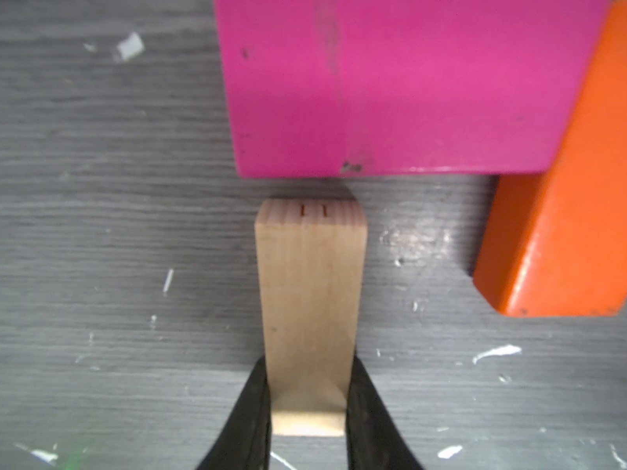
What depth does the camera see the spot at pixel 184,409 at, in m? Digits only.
0.105
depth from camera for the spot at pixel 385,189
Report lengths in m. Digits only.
0.066
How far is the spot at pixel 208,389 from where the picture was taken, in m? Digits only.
0.100
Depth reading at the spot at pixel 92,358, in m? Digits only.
0.091
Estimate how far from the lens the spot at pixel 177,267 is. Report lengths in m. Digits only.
0.075
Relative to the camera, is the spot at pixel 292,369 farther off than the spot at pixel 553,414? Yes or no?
No
